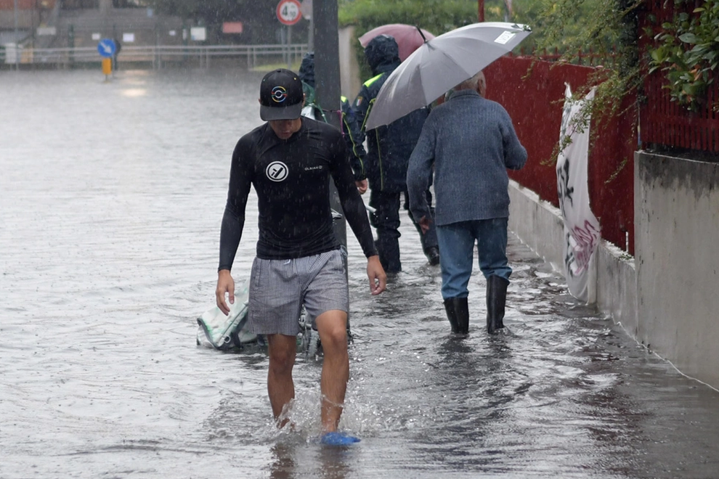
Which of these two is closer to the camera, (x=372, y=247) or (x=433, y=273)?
(x=372, y=247)

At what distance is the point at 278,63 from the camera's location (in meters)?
66.7

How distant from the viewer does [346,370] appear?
6.68 metres

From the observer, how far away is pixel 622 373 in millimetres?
8108

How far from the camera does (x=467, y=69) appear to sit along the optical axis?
9.11m

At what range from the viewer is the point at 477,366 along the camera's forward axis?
8312 mm

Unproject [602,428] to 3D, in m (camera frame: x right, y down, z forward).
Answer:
(0.99, 0.77, 6.93)

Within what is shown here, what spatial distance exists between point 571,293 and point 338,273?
4122 millimetres

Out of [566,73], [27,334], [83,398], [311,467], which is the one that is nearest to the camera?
[311,467]

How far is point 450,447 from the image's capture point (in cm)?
662

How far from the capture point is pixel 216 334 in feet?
29.1

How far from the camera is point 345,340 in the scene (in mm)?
6683

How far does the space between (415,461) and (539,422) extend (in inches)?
34.8

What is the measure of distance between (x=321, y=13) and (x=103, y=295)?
2.39m

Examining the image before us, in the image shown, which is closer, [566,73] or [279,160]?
[279,160]

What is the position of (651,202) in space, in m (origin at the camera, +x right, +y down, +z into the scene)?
(1.48, -0.19, 8.56)

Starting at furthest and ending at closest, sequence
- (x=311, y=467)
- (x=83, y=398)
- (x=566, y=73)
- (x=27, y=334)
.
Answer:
(x=566, y=73) > (x=27, y=334) > (x=83, y=398) > (x=311, y=467)

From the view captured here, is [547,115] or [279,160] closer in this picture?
[279,160]

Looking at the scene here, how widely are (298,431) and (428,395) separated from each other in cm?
95

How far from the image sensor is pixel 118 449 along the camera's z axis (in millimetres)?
6643

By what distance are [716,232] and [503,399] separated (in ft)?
3.99

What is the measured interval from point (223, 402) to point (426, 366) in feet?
4.00

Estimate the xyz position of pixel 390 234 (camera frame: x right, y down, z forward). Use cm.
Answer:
(21, -4, 1151)
